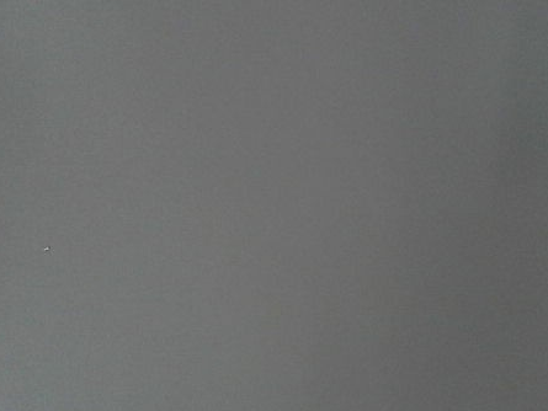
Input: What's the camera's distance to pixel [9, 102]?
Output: Roughly 394 millimeters.
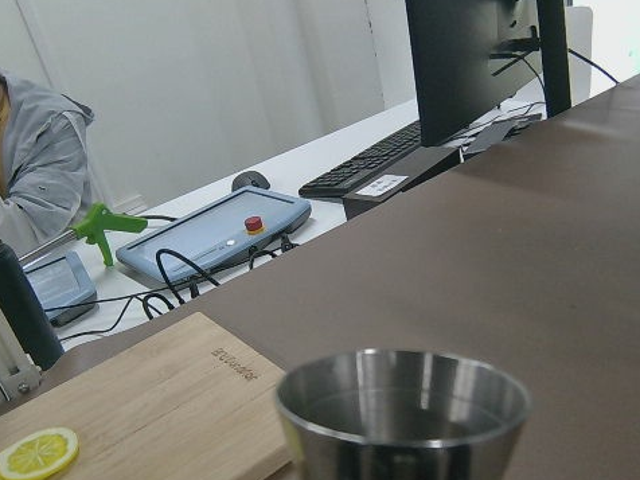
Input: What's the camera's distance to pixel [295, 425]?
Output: Roughly 108 millimeters.
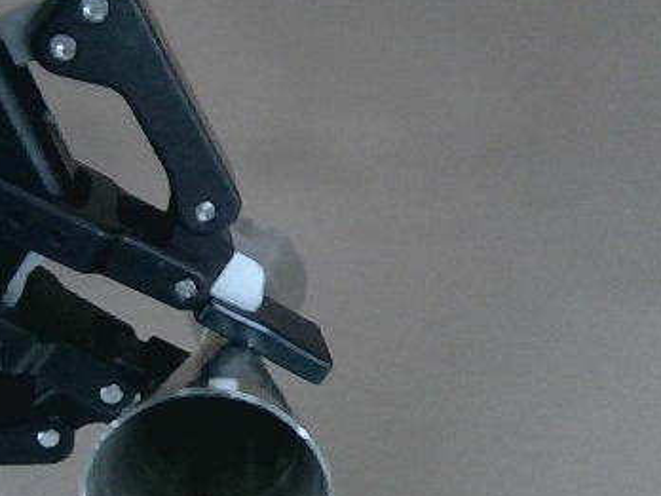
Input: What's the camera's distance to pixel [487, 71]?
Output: Roughly 397 millimeters.
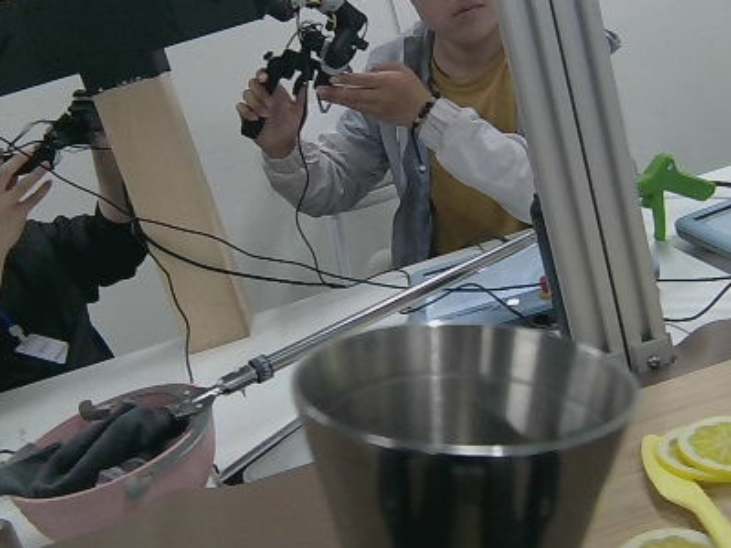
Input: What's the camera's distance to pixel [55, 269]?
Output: Roughly 1480 millimeters.
